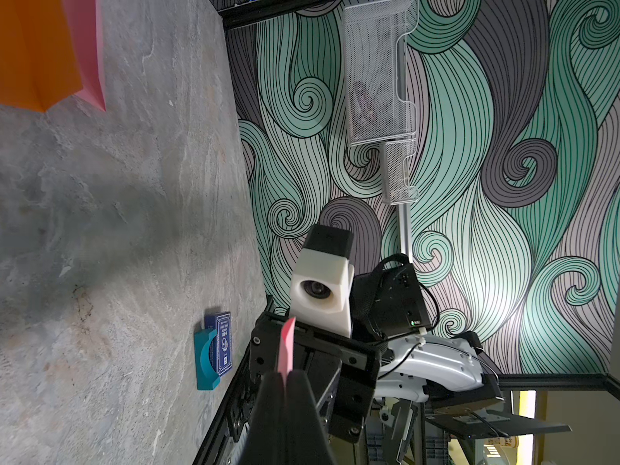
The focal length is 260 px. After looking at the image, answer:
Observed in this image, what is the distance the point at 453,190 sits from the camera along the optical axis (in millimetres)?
742

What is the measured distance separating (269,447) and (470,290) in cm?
87.6

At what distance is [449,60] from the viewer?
26.81 inches

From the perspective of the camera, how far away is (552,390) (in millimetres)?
807

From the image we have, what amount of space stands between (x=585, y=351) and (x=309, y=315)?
1.013m

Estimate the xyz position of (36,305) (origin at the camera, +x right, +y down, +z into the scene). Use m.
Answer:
(-0.200, 0.050, 0.169)

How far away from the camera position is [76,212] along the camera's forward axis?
20.8 cm

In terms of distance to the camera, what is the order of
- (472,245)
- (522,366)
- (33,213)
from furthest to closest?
(522,366)
(472,245)
(33,213)

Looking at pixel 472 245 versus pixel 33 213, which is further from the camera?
pixel 472 245

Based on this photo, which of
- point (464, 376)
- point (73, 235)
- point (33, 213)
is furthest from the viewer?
point (464, 376)

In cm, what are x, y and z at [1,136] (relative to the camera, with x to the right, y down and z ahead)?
(-21.4, -6.2, 16.0)

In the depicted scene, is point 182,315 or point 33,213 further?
point 182,315

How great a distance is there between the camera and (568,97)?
0.686m

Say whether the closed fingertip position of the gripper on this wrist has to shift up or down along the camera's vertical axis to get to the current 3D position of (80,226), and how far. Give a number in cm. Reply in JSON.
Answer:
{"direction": "up", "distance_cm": 5.7}

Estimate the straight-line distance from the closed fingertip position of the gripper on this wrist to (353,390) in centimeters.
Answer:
14.1

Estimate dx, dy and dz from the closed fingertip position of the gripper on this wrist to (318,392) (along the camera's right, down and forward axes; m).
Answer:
(0.014, 0.048, 0.079)

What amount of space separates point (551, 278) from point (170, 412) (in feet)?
3.124

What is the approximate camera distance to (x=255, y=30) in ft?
2.237

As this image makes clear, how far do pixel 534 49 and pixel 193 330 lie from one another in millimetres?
923

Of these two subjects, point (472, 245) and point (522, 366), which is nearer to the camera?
point (472, 245)

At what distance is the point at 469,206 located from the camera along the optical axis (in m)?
0.749

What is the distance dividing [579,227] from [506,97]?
369 millimetres

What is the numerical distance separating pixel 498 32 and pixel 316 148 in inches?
18.89

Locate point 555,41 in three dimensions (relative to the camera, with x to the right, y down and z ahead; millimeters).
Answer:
(555, -409, 664)

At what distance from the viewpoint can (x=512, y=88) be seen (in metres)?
0.687

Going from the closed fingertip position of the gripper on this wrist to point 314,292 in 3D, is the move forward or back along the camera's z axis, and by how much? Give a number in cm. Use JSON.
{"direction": "forward", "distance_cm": 9.5}

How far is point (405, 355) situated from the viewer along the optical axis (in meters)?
0.357
